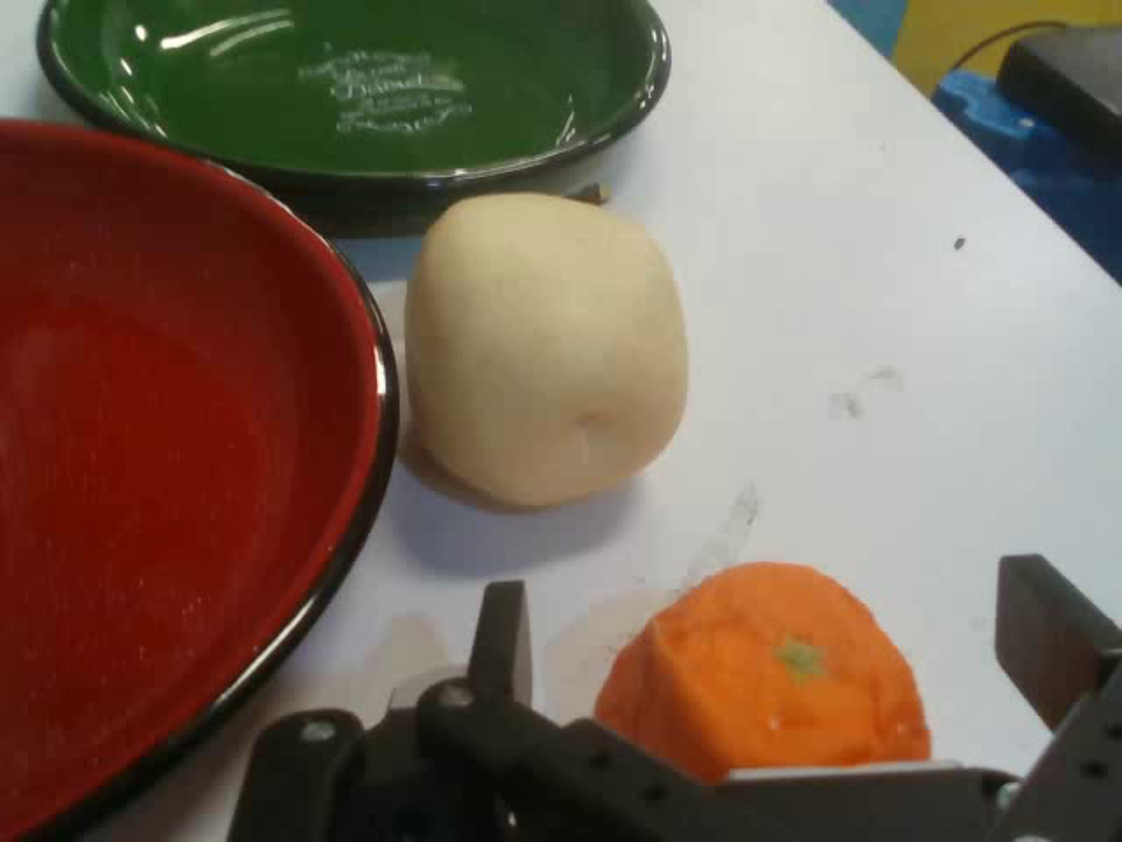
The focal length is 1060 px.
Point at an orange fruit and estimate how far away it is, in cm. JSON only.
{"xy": [772, 685], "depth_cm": 18.6}
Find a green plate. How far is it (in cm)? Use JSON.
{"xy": [349, 86], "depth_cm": 41.3}
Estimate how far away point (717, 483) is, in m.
0.285
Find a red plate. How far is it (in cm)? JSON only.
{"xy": [156, 458], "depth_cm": 26.7}
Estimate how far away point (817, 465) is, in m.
0.294
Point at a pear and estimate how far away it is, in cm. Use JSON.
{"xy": [546, 346], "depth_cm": 23.1}
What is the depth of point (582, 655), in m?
0.242
